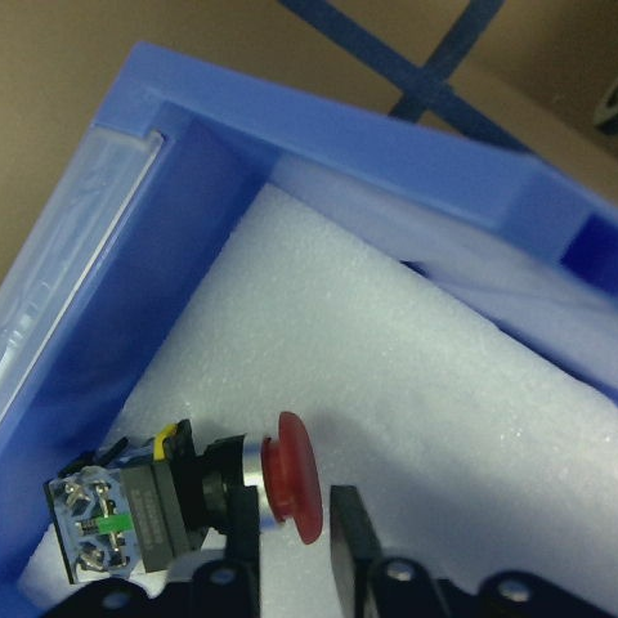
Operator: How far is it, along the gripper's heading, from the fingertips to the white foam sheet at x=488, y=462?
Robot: about 3.7 centimeters
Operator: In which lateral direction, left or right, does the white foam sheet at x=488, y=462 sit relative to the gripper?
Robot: right
